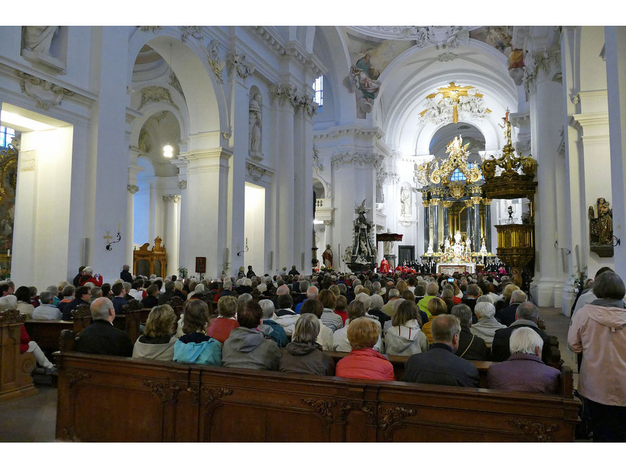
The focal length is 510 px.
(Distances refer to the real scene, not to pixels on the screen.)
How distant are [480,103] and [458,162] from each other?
4.03m

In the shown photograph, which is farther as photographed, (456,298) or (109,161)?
(109,161)

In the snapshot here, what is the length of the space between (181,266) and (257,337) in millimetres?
11627

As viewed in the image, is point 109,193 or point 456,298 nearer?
point 456,298

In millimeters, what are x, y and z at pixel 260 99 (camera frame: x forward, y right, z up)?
(16266, -1691, 4363)

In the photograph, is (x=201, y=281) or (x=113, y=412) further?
(x=201, y=281)

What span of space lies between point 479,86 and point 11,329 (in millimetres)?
31199

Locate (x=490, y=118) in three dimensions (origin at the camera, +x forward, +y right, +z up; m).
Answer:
(33.06, 11.60, 7.58)

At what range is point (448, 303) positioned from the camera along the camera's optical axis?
5938 mm

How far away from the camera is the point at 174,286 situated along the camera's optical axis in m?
7.79

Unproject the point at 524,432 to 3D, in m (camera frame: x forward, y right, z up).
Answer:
(2.57, 1.07, -1.01)

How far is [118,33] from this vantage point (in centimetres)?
1007

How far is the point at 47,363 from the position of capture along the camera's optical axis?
208 inches

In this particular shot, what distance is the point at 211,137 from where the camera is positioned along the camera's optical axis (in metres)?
14.1

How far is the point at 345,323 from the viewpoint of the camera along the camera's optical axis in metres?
5.23

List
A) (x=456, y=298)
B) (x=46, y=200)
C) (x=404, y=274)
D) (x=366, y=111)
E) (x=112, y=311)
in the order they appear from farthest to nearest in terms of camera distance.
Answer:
(x=366, y=111)
(x=404, y=274)
(x=46, y=200)
(x=456, y=298)
(x=112, y=311)

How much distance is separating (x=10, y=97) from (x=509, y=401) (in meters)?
8.55

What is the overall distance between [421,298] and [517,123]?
63.9 ft

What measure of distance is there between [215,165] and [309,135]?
5501 millimetres

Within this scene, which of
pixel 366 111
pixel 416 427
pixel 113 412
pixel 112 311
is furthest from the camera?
pixel 366 111

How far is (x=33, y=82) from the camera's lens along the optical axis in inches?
330

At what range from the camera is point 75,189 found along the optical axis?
9.30 metres

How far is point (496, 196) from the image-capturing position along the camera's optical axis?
1608 cm
